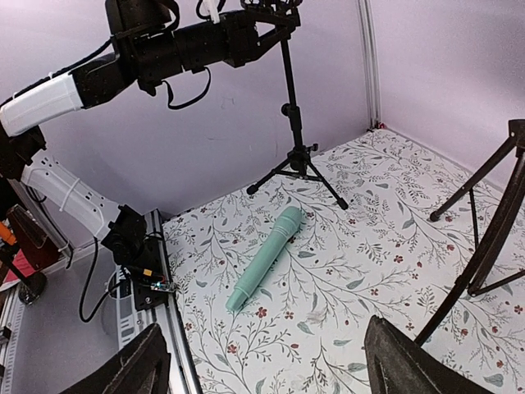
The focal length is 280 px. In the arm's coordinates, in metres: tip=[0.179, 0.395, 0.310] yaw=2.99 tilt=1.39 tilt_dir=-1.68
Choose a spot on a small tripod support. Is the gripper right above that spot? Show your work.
Small tripod support: pixel (500, 226)
Spot straight below the gripper: below the image
Offset right in the image ≈ 0.211 m
Offset up in the image ≈ 0.098 m
Image right, in the arm's axes = (cos(yaw), sin(yaw)) = (cos(2.99), sin(2.99)) = (-0.989, 0.151)
Image up, in the arm's axes = (-sin(yaw), cos(yaw)) = (-0.151, -0.989)
Move = offset right × image right + offset up × image up = 0.211 × (-0.989, 0.151) + 0.098 × (-0.151, -0.989) = (-0.223, -0.065) m
Target = tip + move = (0.179, 0.395) + (-0.223, -0.065) = (-0.044, 0.330) m
Distance to move = √((-0.223)² + (-0.065)²) = 0.232 m
Lined up (within 0.02 m)? 0.232 ≥ 0.02, so no
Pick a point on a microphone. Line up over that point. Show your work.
Microphone: pixel (287, 223)
Spot straight below the gripper: below the image
Offset right in the image ≈ -0.014 m
Offset up in the image ≈ 0.350 m
Image right, in the arm's axes = (cos(yaw), sin(yaw)) = (cos(2.99), sin(2.99)) = (-0.989, 0.151)
Image up, in the arm's axes = (-sin(yaw), cos(yaw)) = (-0.151, -0.989)
Move = offset right × image right + offset up × image up = -0.014 × (-0.989, 0.151) + 0.350 × (-0.151, -0.989) = (-0.039, -0.348) m
Target = tip + move = (0.179, 0.395) + (-0.039, -0.348) = (0.140, 0.047) m
Distance to move = √((-0.039)² + (-0.348)²) = 0.350 m
Lined up before moving (within 0.02 m)? 0.350 ≥ 0.02, so no
